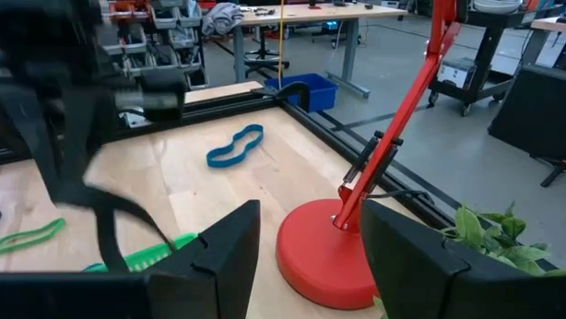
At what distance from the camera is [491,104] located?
279.8 cm

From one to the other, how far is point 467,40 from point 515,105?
69.86 inches

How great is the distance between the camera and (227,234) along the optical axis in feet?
0.247

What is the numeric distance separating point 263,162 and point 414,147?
6.205 feet

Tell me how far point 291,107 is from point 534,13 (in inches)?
104.80

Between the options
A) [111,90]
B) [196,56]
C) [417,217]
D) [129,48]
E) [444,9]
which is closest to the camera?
[111,90]

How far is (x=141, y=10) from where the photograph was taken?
74.43 inches

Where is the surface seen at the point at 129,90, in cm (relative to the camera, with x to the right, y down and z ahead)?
(-12.3, -5.5, 23.6)

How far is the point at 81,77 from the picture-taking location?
21.4 centimetres

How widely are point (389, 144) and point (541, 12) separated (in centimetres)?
286.3

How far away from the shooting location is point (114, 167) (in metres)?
0.499

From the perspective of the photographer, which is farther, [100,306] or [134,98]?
[134,98]

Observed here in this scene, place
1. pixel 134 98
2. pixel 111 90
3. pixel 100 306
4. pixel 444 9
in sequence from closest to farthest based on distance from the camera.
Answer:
pixel 100 306
pixel 111 90
pixel 134 98
pixel 444 9

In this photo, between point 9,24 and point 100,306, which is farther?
point 9,24

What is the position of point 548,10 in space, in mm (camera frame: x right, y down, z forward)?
(1993, -1116, 2242)

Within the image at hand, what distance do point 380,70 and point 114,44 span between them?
2821mm

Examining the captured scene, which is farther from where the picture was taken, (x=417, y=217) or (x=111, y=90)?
(x=417, y=217)

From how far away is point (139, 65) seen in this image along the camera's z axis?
6.541 feet

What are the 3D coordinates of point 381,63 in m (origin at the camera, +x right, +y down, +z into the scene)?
(1.252, -1.230, 3.803)

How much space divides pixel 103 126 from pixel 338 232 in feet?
0.877

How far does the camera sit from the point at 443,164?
198.2 cm

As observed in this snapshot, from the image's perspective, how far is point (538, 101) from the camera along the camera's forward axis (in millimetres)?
2002

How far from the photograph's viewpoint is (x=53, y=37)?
0.194 metres
